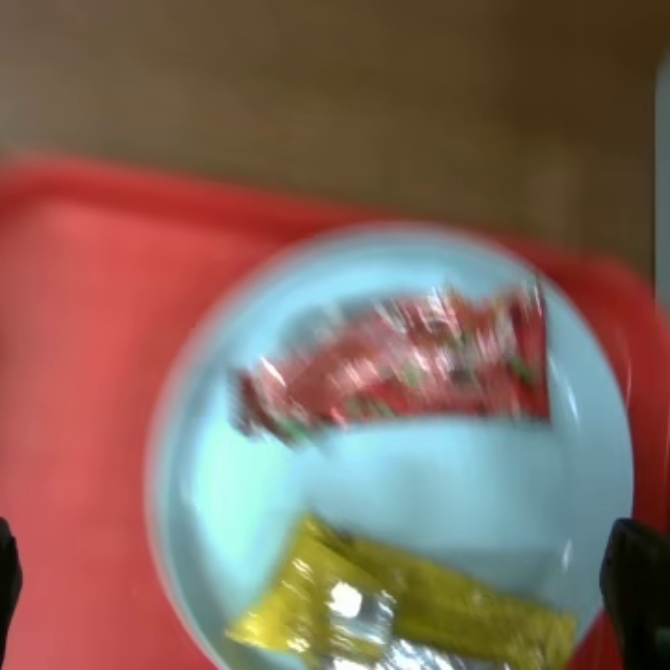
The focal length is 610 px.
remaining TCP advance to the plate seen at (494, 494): 12.5 cm.
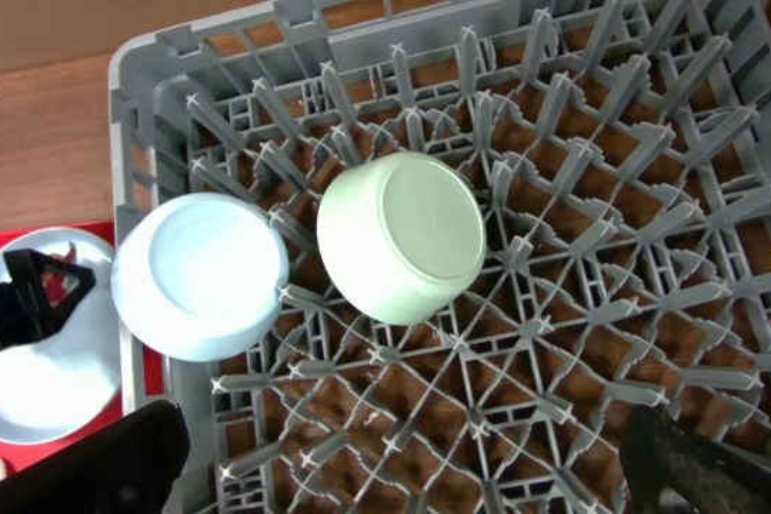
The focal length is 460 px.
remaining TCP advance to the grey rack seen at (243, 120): 36.3 cm.
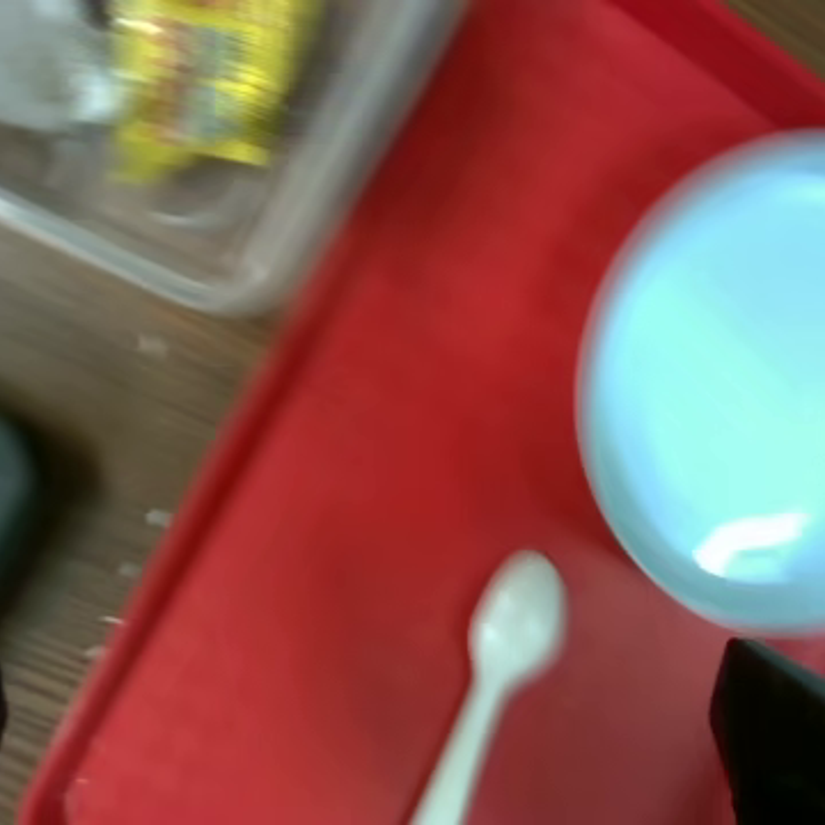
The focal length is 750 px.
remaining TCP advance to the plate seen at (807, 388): 20.4 cm.
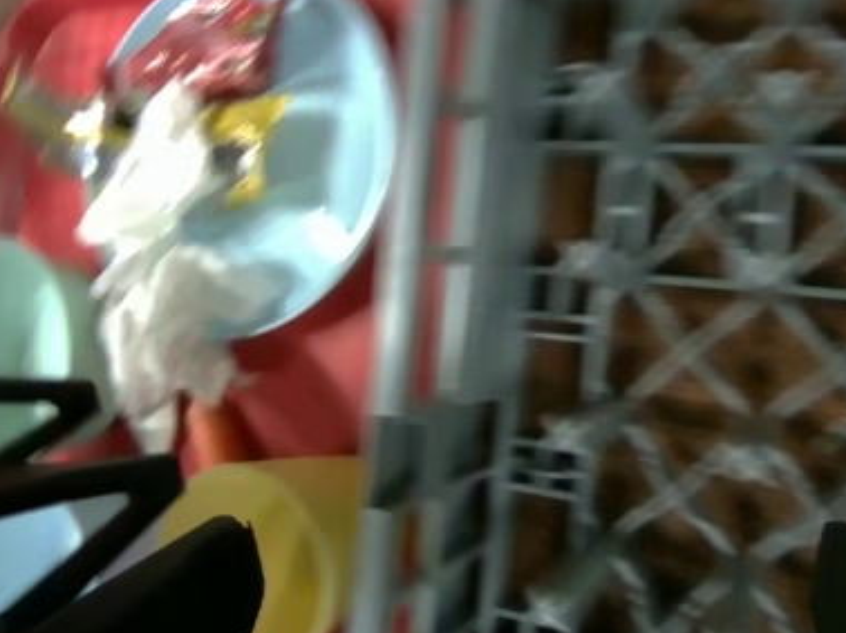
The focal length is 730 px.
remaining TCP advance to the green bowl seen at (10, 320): 28.1 cm.
